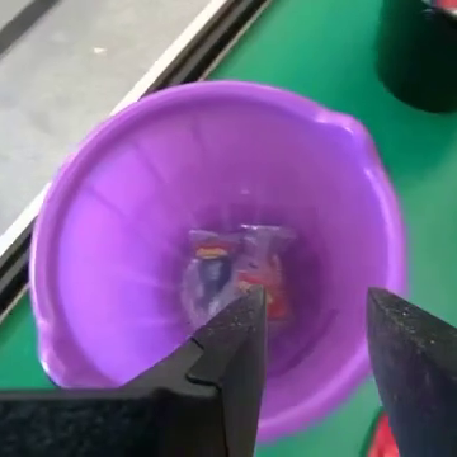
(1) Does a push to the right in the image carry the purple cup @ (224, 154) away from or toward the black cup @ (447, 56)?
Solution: toward
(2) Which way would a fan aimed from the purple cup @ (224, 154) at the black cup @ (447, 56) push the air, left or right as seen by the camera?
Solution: right
